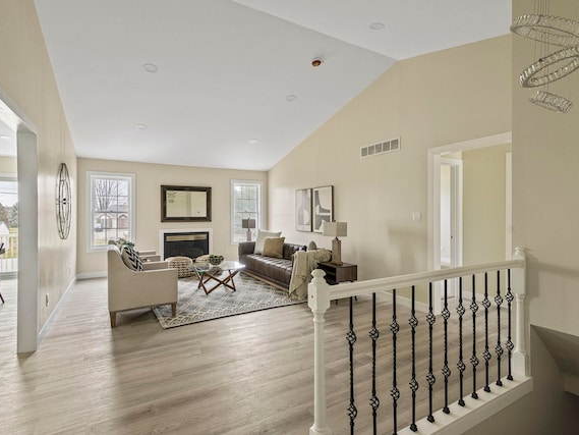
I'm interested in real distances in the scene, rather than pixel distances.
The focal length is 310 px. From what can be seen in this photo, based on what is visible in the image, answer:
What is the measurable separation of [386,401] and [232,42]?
385 centimetres

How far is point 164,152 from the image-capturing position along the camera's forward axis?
254 inches

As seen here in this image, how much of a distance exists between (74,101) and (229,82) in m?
2.24

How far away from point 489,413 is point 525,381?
500 millimetres

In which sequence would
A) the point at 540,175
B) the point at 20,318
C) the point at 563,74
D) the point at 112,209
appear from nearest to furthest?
the point at 563,74
the point at 540,175
the point at 20,318
the point at 112,209

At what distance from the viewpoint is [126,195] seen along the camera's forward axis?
6.80 meters

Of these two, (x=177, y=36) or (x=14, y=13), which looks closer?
(x=14, y=13)

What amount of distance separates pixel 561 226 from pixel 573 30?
4.94 ft

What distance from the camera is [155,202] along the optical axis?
702cm

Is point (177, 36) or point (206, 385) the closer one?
point (206, 385)

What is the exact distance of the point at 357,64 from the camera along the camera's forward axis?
169 inches

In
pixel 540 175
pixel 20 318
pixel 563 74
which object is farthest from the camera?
pixel 20 318

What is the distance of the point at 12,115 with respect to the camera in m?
2.45

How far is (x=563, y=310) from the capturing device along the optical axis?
91.3 inches

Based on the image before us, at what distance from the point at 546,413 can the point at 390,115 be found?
12.5 feet

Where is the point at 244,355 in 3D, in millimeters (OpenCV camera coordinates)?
(-424, 1297, 2925)

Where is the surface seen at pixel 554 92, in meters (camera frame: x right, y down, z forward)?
(1.93, -0.91, 2.29)

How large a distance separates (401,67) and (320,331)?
13.6 ft

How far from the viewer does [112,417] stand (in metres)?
2.04

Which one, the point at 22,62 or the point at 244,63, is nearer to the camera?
the point at 22,62

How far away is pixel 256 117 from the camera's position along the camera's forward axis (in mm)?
5447

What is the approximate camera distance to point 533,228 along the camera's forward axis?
2447 mm

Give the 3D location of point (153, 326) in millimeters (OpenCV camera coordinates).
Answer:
(-1616, 1290, 3654)
